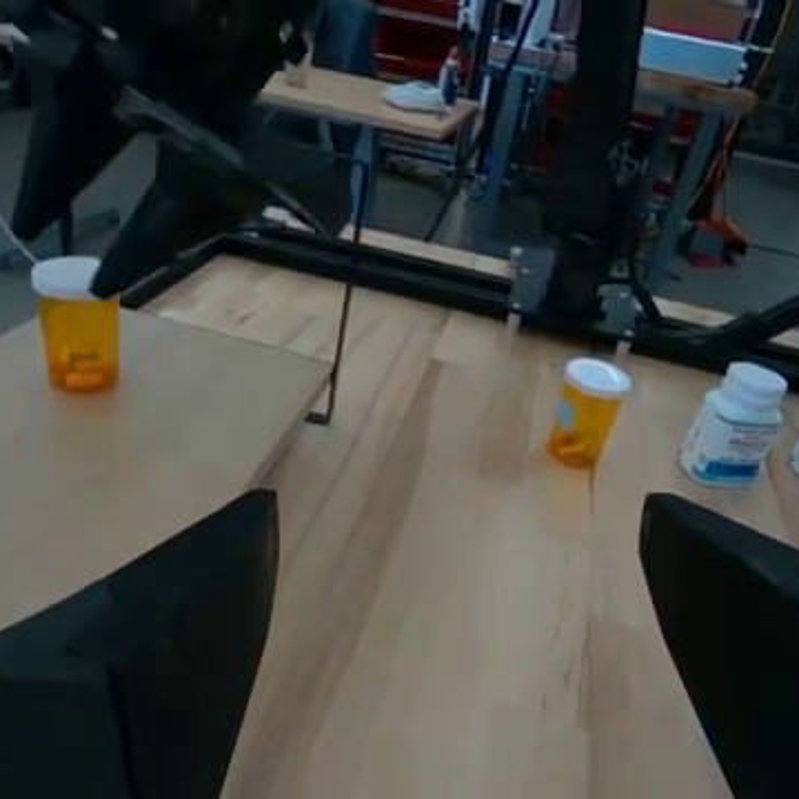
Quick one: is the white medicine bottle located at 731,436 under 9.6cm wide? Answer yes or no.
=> yes
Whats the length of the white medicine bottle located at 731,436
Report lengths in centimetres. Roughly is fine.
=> roughly 9cm
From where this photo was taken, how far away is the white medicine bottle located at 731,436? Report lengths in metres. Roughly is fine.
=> roughly 0.50m
